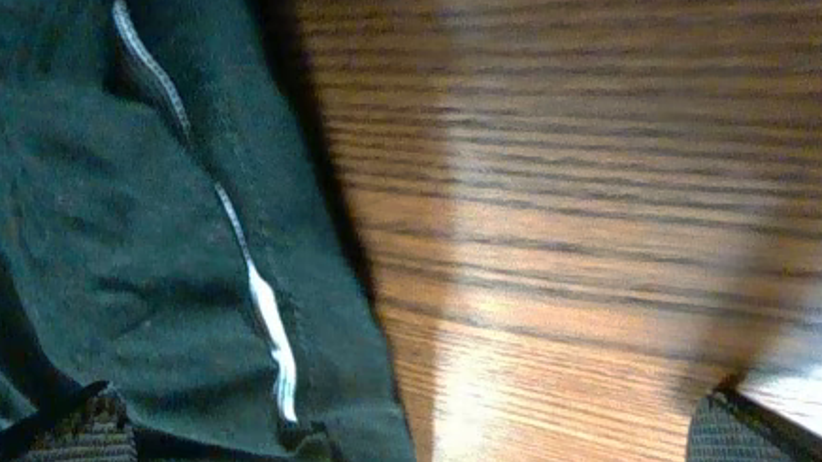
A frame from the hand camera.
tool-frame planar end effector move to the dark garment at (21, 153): Left: 0.085m / up: 0.024m
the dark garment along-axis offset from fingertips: 0.052m
